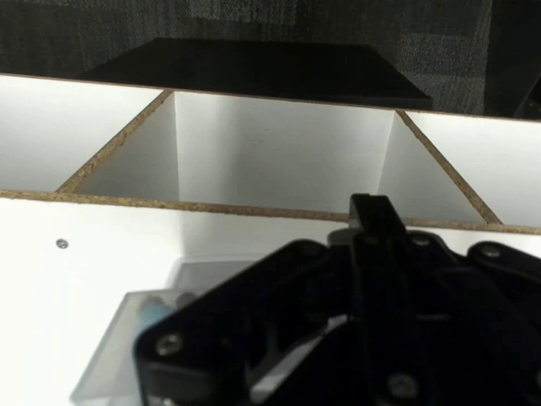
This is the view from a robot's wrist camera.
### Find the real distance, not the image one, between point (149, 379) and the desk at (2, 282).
around 0.286 metres

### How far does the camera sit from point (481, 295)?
around 0.091 metres

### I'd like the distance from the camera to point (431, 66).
around 0.972 metres

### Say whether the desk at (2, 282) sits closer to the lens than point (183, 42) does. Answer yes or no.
yes

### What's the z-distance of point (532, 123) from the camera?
around 0.542 metres

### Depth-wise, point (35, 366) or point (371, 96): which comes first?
point (35, 366)

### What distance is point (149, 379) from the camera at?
around 0.078 metres

